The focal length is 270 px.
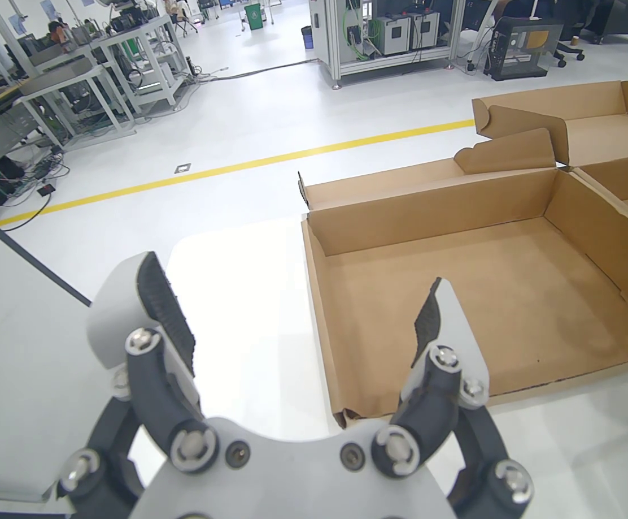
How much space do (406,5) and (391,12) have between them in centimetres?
18.0

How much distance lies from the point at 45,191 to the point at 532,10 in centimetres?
429.2

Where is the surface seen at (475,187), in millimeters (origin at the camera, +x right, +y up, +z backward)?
(192, 86, -332)

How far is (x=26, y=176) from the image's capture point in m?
2.254

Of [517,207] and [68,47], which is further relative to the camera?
[68,47]

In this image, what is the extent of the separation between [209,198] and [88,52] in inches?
87.42

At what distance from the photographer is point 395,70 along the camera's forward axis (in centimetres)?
271.5

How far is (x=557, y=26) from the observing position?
2089 mm

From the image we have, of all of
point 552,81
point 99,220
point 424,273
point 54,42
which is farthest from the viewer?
point 54,42

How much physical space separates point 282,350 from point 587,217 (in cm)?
36.9

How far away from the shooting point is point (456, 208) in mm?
345

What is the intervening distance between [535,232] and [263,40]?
5407 millimetres

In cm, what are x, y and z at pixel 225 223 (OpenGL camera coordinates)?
(-51.3, 21.1, -153.5)

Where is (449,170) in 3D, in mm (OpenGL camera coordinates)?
(261, 171, -538)

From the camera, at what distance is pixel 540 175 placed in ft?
1.091

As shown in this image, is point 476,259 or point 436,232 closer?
point 476,259

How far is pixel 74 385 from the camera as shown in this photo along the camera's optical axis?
42.9 centimetres

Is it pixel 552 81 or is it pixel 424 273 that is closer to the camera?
pixel 424 273

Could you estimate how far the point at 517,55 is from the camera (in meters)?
2.258

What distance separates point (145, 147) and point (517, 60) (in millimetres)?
3344

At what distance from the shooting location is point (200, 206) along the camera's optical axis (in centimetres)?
166.1

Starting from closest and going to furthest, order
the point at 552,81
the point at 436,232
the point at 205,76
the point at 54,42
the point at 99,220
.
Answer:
the point at 436,232, the point at 99,220, the point at 552,81, the point at 54,42, the point at 205,76

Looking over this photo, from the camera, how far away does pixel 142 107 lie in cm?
288.3
